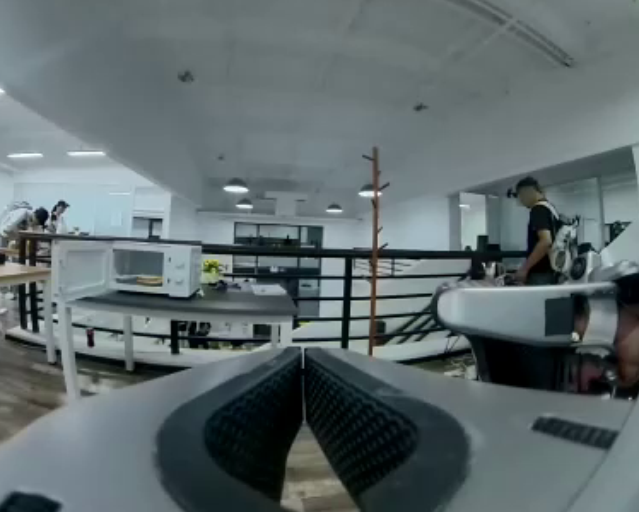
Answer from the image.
- depth gap the point at (349, 118) vs the point at (234, 31) (feet): 6.1
- the point at (400, 9) to the point at (82, 388) depth separation (feet): 2.6
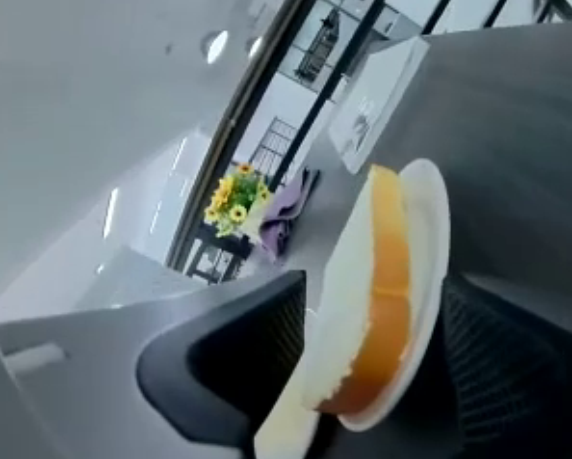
- depth gap the point at (280, 236) vs the point at (561, 265) (feet): 1.6
